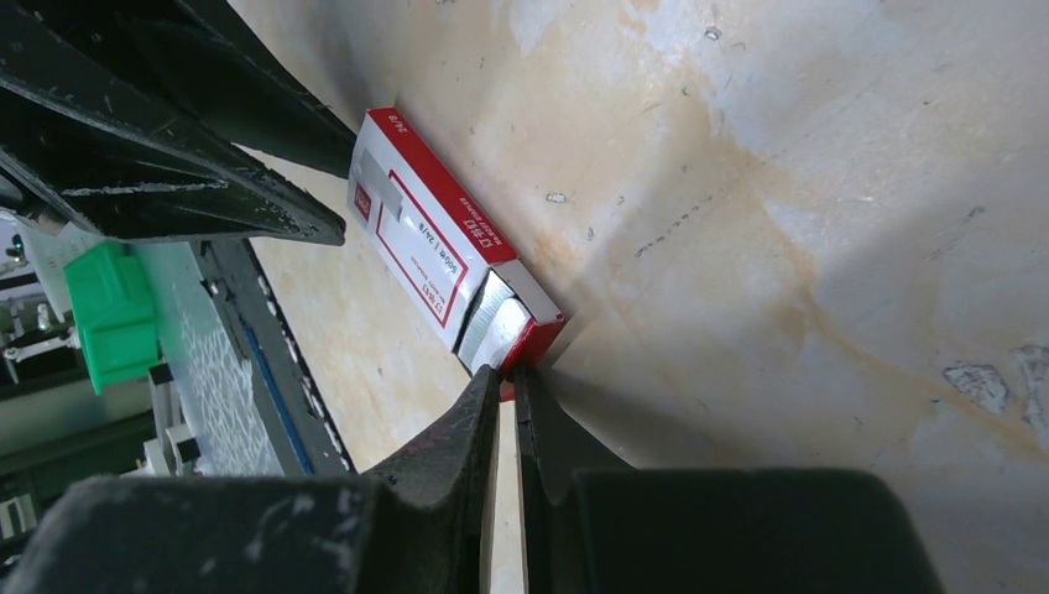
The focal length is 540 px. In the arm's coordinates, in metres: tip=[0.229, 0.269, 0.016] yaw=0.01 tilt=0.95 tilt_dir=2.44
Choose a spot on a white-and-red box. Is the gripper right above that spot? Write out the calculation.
White-and-red box: pixel (490, 309)
Going straight down, the gripper lands at: (524, 368)
Gap right in the picture ≈ -0.002 m
Gap up in the picture ≈ 0.019 m
Picture right, in the arm's axes = (cos(yaw), sin(yaw)) = (cos(0.01), sin(0.01)) = (1.000, 0.010)
Picture up, in the arm's axes = (-sin(yaw), cos(yaw)) = (-0.010, 1.000)
Move = gap right × picture right + gap up × picture up = -0.002 × (1.000, 0.010) + 0.019 × (-0.010, 1.000) = (-0.002, 0.019) m
New position = tip + move = (0.229, 0.269) + (-0.002, 0.019) = (0.227, 0.288) m
Distance to move = √((-0.002)² + 0.019²) = 0.019 m
Lined up (within 0.02 m)? 0.019 < 0.02, so yes
